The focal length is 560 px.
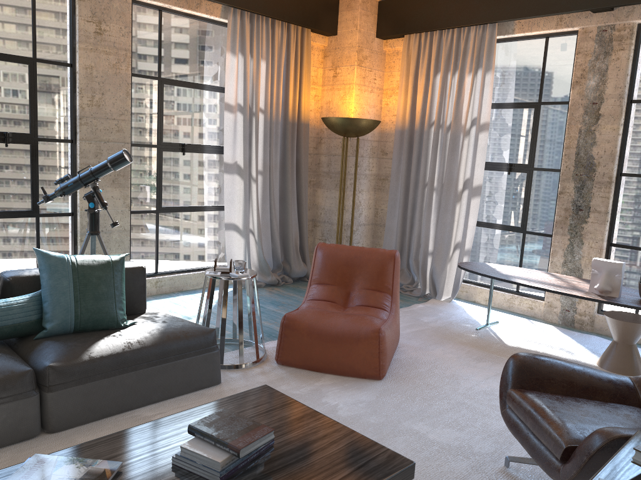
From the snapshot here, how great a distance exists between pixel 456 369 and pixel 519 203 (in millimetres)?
2312

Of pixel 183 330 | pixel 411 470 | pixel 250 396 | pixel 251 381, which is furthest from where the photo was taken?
pixel 251 381

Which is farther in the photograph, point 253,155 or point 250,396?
point 253,155

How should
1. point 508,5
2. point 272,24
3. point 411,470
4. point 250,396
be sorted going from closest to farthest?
point 411,470, point 250,396, point 508,5, point 272,24

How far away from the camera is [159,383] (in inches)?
123

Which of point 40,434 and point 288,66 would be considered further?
point 288,66

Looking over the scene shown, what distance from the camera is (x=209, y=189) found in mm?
5760

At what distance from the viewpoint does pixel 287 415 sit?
7.93 ft

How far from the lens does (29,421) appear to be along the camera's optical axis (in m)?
2.66

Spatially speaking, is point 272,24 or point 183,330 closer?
point 183,330

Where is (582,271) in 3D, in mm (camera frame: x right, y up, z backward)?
(2391, -288, -5066)

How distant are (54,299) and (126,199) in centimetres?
218

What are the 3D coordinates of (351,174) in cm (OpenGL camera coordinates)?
(36, 75, -639)

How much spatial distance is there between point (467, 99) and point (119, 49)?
3330mm

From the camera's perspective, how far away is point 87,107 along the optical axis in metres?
4.70

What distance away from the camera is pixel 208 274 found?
3684 mm

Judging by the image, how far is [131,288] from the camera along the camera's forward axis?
11.5 feet

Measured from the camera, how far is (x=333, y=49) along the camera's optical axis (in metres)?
6.39

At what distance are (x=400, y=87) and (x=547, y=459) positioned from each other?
477 centimetres

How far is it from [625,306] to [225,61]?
13.9 ft

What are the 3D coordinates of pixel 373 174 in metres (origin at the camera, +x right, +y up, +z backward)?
(0.63, 0.79, -6.66)

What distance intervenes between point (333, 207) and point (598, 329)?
305 centimetres

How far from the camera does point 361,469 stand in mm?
2040
